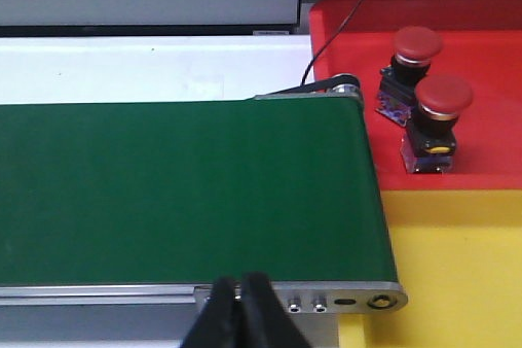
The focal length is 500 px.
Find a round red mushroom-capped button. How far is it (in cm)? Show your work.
Location: (418, 43)
Opposite edges: (394, 43), (442, 43)
Apparent size = 442 − 394 = 48 px
Actual size ≈ 3.6 cm
Distance = focal length × actual size ÷ apparent size = 500 × 3.6 ÷ 48 = 37.5 cm
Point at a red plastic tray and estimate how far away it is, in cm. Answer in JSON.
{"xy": [507, 39], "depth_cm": 51.4}
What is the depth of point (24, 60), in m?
0.533
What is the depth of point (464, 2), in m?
0.506
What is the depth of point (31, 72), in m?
0.517
